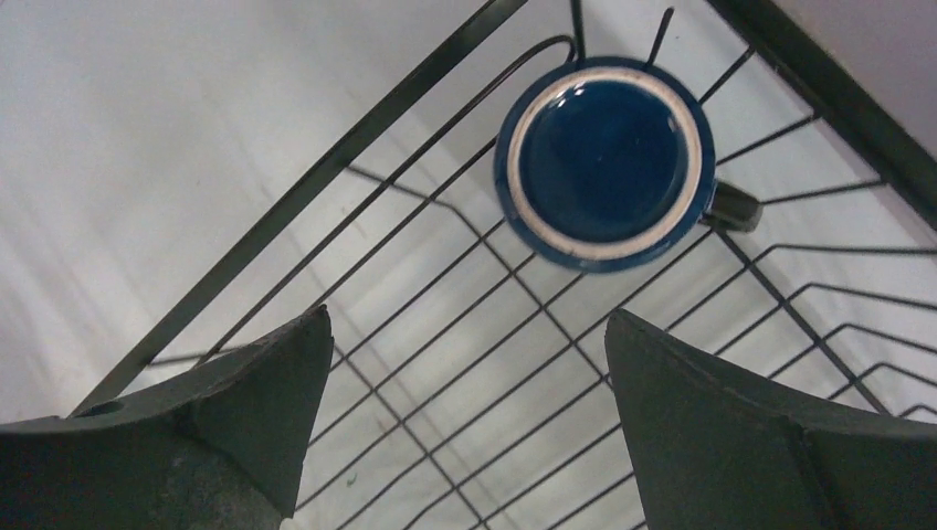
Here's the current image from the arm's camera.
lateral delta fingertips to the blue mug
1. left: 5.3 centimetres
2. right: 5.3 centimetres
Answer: 2
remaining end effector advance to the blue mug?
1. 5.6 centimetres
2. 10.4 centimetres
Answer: 1
